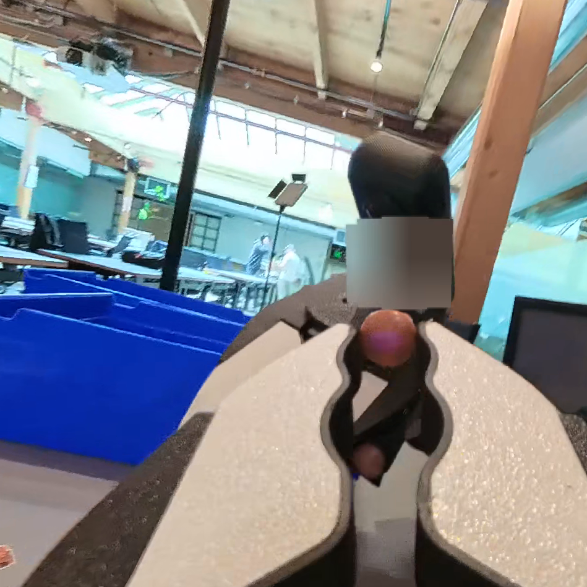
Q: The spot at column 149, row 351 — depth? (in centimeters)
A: Close to 37.9 cm.
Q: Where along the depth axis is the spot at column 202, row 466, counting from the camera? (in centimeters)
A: Depth: 8.3 cm.
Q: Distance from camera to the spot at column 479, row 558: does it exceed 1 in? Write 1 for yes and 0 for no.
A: 1
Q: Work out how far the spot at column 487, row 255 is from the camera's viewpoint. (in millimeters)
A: 1845 mm or so.
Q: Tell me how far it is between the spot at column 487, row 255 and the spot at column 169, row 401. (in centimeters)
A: About 169.8 cm.
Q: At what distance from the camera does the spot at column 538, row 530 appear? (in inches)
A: Depth: 2.4 in.
